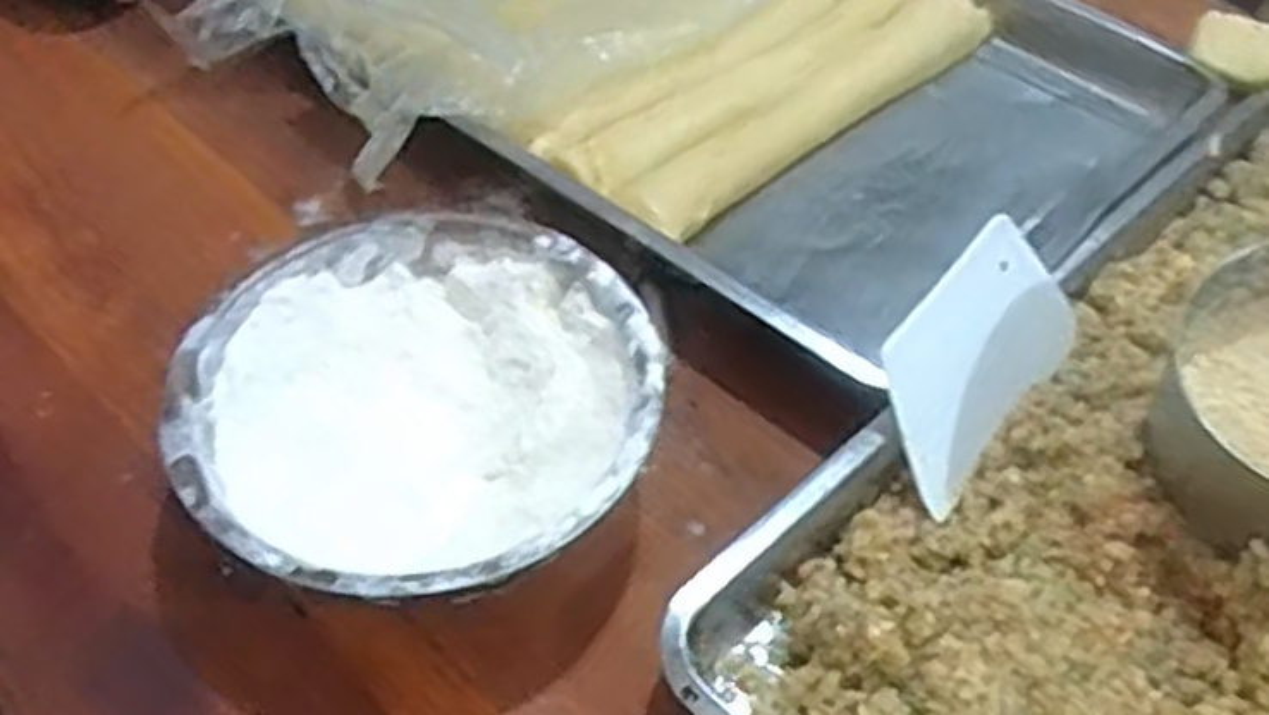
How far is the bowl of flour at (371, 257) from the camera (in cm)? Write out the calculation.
Edges: (162, 397), (665, 397)
True span ~ 24.5 cm
Span in the image = 665 - 162 = 503 px
Focal length ~ 1180 px
Distance = focal length * true span / span in the image = 1180 * 24.5 / 503 = 57.5 cm
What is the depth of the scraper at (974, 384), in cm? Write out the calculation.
Edges: (1004, 214), (935, 519)
True span ~ 15.8 cm
Span in the image = sqrt((1004 - 935)**2 + (519 - 214)**2) = 313 px
Distance = focal length * true span / span in the image = 1180 * 15.8 / 313 = 59.6 cm
